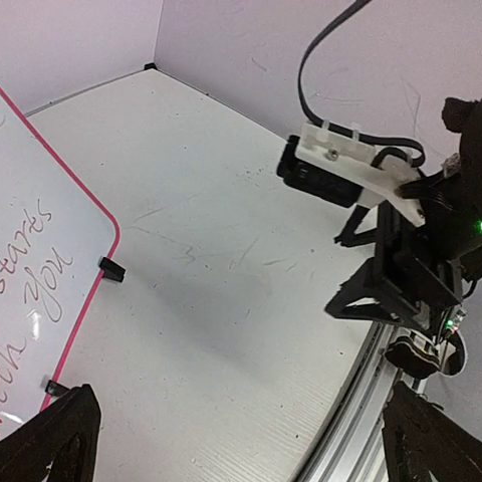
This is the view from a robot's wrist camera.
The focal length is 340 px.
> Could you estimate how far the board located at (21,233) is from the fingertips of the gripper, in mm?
289
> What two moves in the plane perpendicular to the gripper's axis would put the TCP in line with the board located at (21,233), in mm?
left: 214; down: 33
